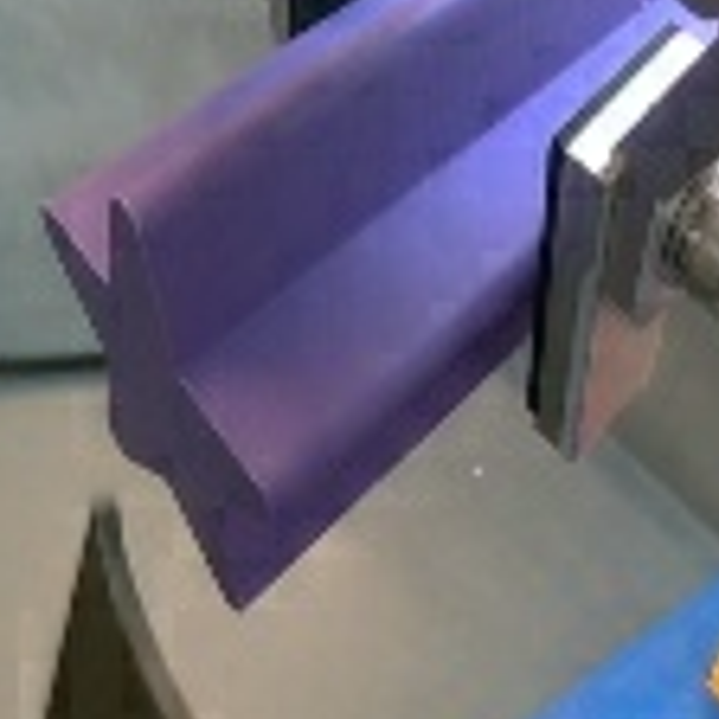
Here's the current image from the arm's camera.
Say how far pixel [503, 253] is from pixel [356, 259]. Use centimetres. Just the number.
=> 1.9
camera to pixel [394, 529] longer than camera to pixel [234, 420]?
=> Yep.
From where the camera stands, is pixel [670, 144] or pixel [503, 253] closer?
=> pixel [670, 144]
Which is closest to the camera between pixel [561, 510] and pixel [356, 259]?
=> pixel [356, 259]
